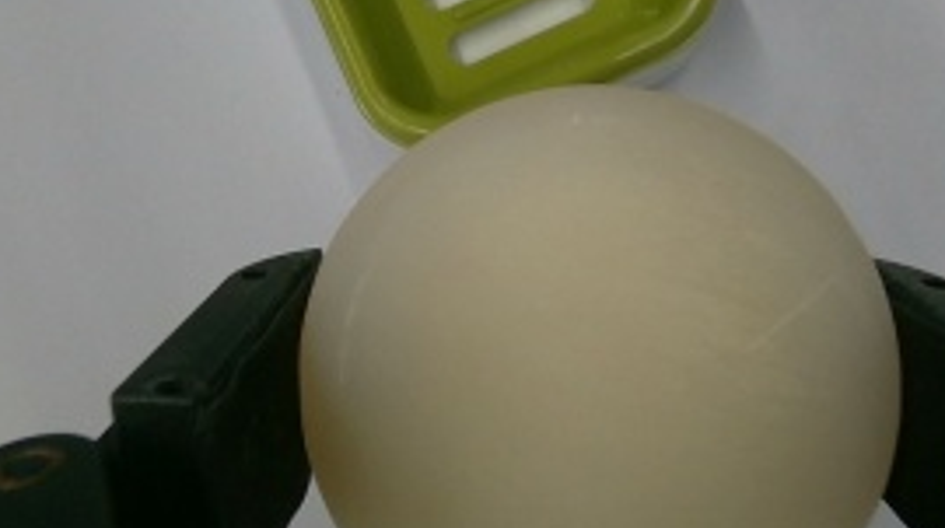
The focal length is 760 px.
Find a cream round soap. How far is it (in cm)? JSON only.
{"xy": [603, 354], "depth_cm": 7.3}
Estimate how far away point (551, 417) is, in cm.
7.4
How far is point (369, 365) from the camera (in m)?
0.077
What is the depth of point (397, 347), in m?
0.076
